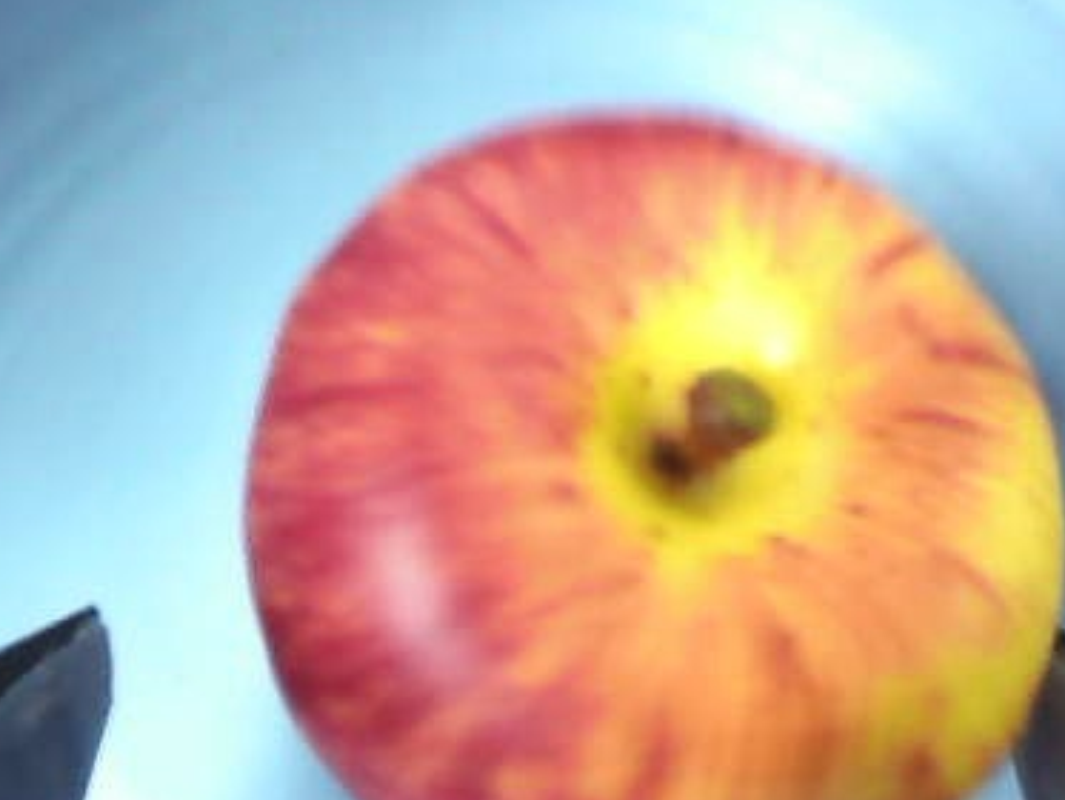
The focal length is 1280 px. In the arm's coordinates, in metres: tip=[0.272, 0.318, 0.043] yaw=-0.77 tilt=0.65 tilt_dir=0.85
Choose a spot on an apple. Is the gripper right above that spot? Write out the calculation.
Apple: at (635, 518)
Spot straight below the gripper: (570, 644)
Offset right in the image ≈ 0.006 m
Offset up in the image ≈ 0.005 m
Image right, in the arm's axes = (cos(yaw), sin(yaw)) = (cos(-0.77), sin(-0.77)) = (0.718, -0.696)
Image up, in the arm's axes = (-sin(yaw), cos(yaw)) = (0.696, 0.718)
Move = offset right * image right + offset up * image up = 0.006 * (0.718, -0.696) + 0.005 * (0.696, 0.718) = (0.008, -0.001) m
Target = tip + move = (0.272, 0.318) + (0.008, -0.001) = (0.280, 0.317) m
Distance to move = sqrt(0.008^2 + (-0.001)^2) = 0.008 m
Lined up (within 0.02 m)? 0.008 < 0.02, so yes
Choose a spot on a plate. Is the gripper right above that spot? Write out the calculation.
Plate: at (64, 144)
Spot straight below the gripper: (570, 644)
Offset right in the image ≈ -0.072 m
Offset up in the image ≈ 0.070 m
Image right, in the arm's axes = (cos(yaw), sin(yaw)) = (cos(-0.77), sin(-0.77)) = (0.718, -0.696)
Image up, in the arm's axes = (-sin(yaw), cos(yaw)) = (0.696, 0.718)
Move = offset right * image right + offset up * image up = -0.072 * (0.718, -0.696) + 0.070 * (0.696, 0.718) = (-0.003, 0.100) m
Target = tip + move = (0.272, 0.318) + (-0.003, 0.100) = (0.269, 0.418) m
Distance to move = sqrt((-0.003)^2 + 0.100^2) = 0.100 m
Lined up (within 0.02 m)? 0.100 >= 0.02, so no
